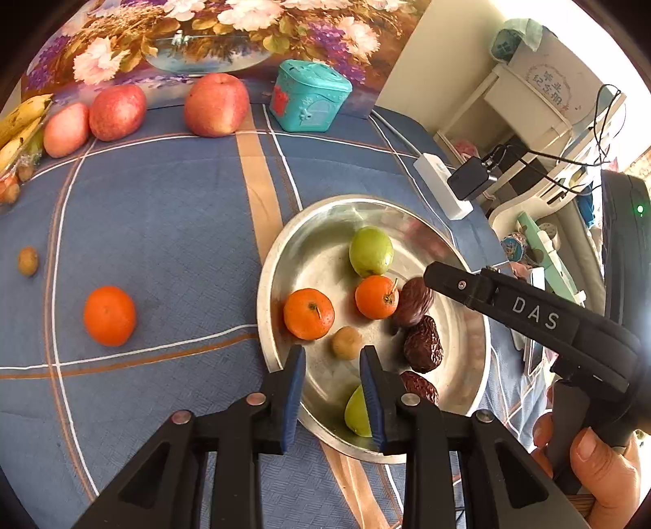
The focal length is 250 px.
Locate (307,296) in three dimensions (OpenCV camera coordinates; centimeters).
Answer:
(-1.5, 0.7, 17.0)

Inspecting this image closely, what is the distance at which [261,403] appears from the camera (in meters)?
0.077

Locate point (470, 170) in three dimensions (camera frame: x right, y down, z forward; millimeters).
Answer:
(197, -161, 281)

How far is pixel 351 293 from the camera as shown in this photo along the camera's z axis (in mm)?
215

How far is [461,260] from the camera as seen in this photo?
9.77 inches

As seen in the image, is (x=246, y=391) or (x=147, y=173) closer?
(x=246, y=391)

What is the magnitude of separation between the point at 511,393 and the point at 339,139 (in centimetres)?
42.7

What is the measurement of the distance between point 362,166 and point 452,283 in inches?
8.58

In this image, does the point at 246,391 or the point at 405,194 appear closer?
the point at 246,391

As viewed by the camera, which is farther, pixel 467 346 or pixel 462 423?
pixel 467 346

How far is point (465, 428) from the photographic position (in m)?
0.065

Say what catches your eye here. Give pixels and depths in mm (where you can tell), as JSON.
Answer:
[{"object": "tangerine", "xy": [109, 315]}, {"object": "green fruit", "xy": [358, 413], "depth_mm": 149}, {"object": "tabletop", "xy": [163, 228], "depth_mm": 163}]

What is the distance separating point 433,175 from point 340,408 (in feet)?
1.118

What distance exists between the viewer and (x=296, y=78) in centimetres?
20.4

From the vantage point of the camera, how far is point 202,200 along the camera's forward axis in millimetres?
184

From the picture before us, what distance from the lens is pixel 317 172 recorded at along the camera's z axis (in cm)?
24.7

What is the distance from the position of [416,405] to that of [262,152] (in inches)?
10.29

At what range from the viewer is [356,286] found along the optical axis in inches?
8.65
